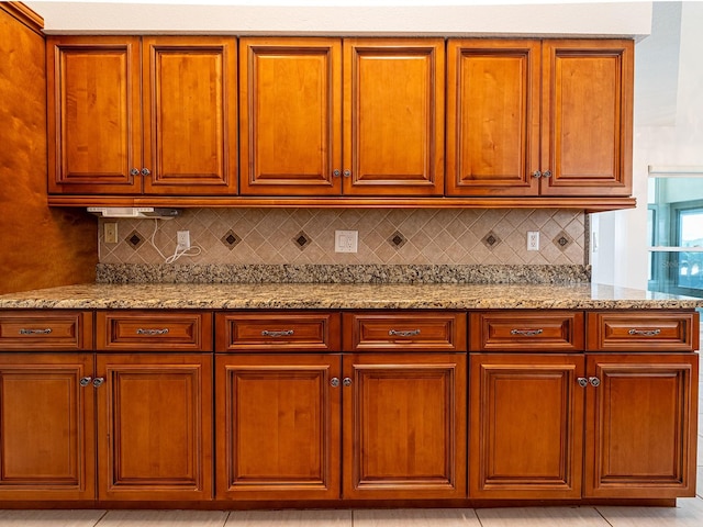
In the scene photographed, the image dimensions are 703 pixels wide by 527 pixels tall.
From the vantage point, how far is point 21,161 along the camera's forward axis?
2.05 metres

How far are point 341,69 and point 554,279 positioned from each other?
146 cm

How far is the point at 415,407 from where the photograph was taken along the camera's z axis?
1.90 meters

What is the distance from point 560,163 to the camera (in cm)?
221

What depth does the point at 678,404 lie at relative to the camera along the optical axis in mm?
1896

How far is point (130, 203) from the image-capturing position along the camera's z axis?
86.7 inches

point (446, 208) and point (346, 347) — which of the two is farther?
point (446, 208)

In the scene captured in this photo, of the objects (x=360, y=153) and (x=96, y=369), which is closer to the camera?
(x=96, y=369)

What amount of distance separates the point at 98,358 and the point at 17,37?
1.33 metres

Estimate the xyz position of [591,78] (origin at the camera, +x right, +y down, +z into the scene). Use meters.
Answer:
(1.05, -0.81, 2.20)

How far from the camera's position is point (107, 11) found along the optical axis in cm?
214

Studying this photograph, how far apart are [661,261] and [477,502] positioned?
12.6 feet

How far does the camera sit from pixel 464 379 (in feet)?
6.21

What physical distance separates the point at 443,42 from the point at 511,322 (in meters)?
1.24

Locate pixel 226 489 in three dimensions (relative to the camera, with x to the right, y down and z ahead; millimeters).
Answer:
(-471, 854, 1905)

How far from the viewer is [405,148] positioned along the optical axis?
220 centimetres

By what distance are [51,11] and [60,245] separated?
1002mm

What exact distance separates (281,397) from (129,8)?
68.7 inches

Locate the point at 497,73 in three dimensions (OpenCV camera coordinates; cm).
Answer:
(64, -83, 220)

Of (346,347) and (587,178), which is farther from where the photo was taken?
(587,178)

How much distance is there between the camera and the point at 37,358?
73.3 inches
